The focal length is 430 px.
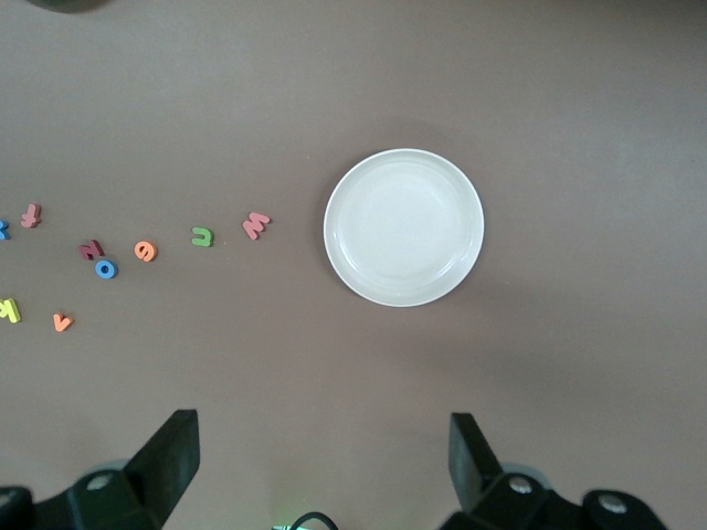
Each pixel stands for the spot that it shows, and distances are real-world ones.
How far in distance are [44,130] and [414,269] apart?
1.643 feet

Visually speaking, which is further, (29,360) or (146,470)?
(29,360)

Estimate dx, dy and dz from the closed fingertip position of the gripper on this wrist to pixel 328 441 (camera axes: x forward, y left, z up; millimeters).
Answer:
(468, 30, -199)

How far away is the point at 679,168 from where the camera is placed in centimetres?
52.8

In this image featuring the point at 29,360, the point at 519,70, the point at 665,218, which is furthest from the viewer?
the point at 29,360

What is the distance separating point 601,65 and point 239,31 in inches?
16.95

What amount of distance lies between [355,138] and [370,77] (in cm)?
7.3

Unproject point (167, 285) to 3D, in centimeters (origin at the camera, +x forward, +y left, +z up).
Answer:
(57.9, 25.7, -2.5)

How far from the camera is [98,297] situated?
1.919 ft

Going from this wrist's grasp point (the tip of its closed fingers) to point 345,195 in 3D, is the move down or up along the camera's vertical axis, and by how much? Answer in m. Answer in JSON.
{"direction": "up", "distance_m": 0.147}

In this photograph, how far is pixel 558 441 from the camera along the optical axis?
62.2cm

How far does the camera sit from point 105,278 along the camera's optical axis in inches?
22.75

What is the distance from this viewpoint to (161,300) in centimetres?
58.4

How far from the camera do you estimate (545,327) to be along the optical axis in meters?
0.58

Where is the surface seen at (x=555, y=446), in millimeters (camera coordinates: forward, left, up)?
(624, -292, -265)

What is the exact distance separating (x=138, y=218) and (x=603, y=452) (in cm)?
73.5

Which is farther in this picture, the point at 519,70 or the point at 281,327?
the point at 281,327

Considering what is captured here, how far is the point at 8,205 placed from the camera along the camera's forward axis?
556mm

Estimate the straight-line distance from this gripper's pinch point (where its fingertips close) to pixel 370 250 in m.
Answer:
0.40

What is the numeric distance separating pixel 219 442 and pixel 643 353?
0.62 metres

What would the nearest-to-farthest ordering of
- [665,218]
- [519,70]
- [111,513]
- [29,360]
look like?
1. [111,513]
2. [519,70]
3. [665,218]
4. [29,360]

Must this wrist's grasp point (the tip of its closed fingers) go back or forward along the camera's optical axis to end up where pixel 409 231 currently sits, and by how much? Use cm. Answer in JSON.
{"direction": "forward", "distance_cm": 38.5}

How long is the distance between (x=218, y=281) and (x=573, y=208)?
47.4 centimetres

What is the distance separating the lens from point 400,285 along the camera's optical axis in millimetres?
563

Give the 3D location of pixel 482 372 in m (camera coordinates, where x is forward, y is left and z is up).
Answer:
(0.599, -0.177, -0.149)

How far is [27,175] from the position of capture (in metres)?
0.55
